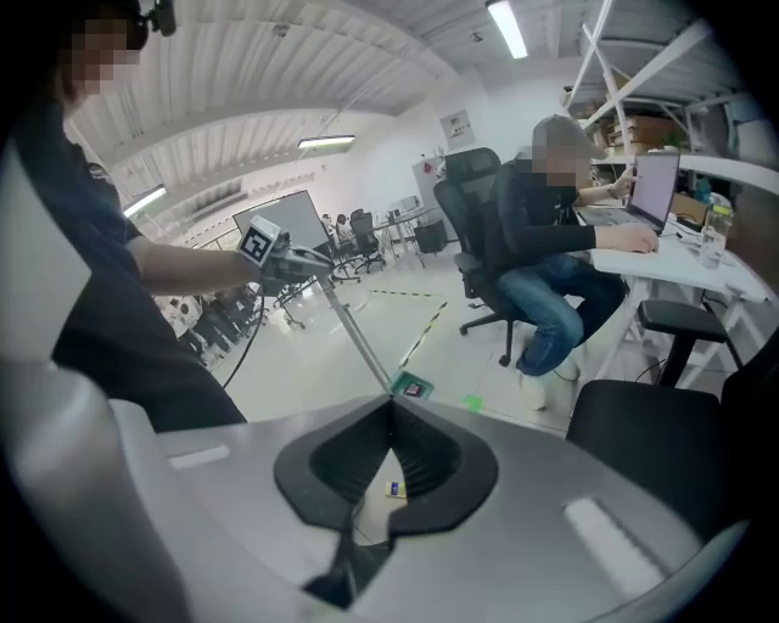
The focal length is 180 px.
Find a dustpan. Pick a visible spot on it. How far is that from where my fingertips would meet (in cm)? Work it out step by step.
Where the fingertips would meet: pixel (380, 395), depth ≈ 10.7 cm
Dustpan: pixel (412, 387), depth ≈ 106.5 cm
Forward = object depth - fingertip depth = 106.5 - 10.7 = 95.8 cm
Right of the fingertips ≈ 13.2 cm
Down from the fingertips ≈ 42.9 cm
Distance = √(forward² + right² + down²) = √(95.8² + 13.2² + 42.9²) = 105.8 cm
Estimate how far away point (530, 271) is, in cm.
67.6
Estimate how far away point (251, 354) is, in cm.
241.5
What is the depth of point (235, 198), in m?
3.249
